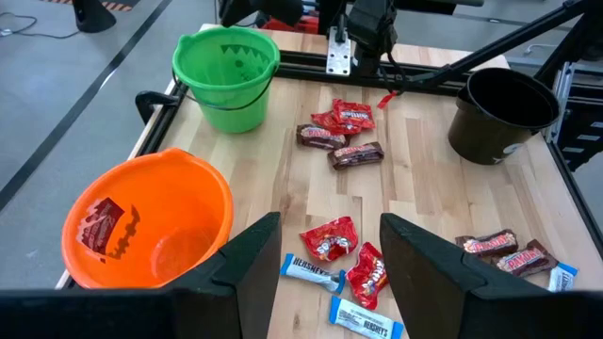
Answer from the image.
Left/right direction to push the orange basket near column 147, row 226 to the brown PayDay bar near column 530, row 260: right.
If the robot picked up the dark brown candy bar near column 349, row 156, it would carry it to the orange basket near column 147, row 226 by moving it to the left in the frame.
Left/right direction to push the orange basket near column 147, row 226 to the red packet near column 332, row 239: right.
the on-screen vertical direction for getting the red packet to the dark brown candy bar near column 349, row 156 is up
